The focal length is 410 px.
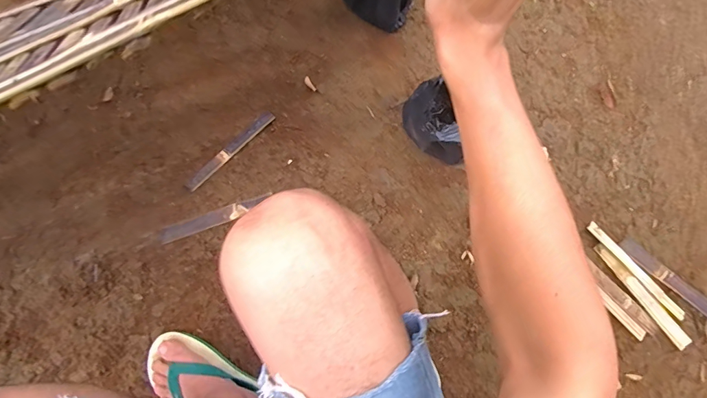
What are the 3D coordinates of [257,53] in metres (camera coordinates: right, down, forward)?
(-0.197, -0.296, 0.845)

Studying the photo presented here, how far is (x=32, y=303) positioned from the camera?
0.73 meters

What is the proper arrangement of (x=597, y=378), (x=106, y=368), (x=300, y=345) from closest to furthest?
(x=597, y=378) → (x=300, y=345) → (x=106, y=368)

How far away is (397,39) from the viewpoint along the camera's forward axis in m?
0.85

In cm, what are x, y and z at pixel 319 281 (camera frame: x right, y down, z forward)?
(-2.4, 5.8, 29.5)

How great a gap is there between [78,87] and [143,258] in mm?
414

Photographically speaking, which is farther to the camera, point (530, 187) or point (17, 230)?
point (17, 230)

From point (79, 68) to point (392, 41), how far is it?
61.3cm

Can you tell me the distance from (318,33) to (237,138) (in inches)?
10.79

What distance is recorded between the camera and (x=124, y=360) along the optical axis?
2.342 feet

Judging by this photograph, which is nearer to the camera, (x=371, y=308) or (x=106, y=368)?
(x=371, y=308)

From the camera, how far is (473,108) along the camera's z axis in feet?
0.96

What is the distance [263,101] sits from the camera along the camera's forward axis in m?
0.82

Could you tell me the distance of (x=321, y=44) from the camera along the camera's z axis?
84.6 centimetres

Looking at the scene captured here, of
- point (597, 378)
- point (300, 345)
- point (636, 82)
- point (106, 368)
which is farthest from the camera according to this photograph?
point (636, 82)

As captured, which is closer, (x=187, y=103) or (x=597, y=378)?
(x=597, y=378)

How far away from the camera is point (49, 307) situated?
0.73 meters

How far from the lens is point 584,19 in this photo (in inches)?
33.33

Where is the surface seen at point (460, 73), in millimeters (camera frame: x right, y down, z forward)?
(76, -89, 294)

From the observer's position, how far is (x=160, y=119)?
2.705ft

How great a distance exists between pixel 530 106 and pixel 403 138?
26.0cm

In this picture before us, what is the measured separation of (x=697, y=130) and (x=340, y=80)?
0.69 metres

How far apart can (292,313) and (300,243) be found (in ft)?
0.16
